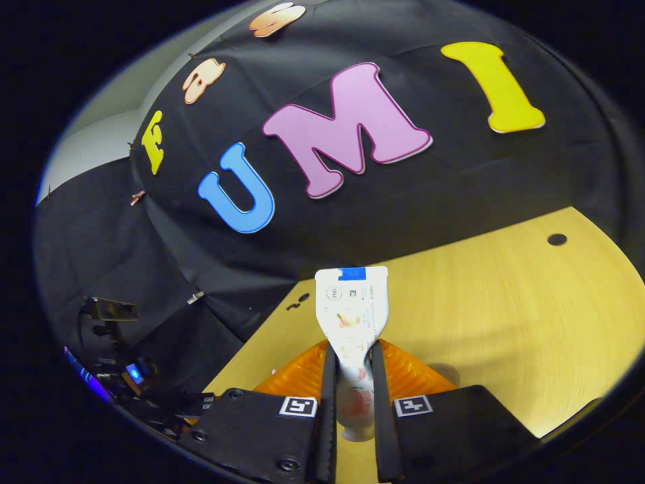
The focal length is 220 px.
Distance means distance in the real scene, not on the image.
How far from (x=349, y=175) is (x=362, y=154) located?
0.073 m

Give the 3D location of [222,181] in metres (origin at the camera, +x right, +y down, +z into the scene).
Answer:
(-0.350, -0.232, 0.661)

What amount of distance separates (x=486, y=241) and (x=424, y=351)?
14.79 inches

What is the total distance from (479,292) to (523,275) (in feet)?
0.357

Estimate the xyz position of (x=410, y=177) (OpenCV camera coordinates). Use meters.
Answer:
(0.212, -0.181, 0.477)

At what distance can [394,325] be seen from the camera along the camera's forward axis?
413 mm

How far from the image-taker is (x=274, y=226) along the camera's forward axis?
0.718 meters

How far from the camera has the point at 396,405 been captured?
0.185 ft

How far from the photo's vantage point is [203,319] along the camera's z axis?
887mm

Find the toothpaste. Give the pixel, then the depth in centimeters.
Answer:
(353,312), 12.6 centimeters

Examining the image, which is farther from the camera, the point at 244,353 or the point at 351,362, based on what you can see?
the point at 244,353

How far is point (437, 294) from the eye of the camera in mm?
419

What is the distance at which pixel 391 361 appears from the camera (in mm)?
101

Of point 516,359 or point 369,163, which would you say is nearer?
point 516,359

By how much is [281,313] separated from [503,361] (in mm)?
740

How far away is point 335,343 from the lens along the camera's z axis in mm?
118

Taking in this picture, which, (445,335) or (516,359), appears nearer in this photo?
(516,359)

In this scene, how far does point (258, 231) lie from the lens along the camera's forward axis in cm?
75.8
